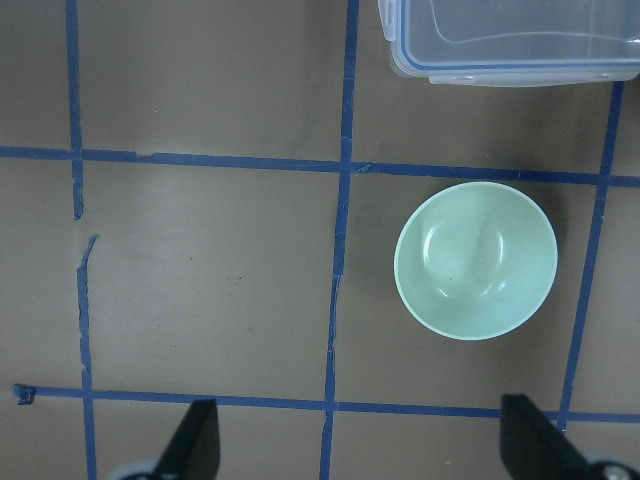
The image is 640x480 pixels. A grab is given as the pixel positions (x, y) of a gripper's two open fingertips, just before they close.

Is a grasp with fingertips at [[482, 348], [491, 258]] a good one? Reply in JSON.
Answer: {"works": true}

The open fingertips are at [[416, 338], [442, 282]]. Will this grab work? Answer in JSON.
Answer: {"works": true}

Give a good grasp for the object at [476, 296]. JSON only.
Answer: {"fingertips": [[481, 235], [524, 185]]}

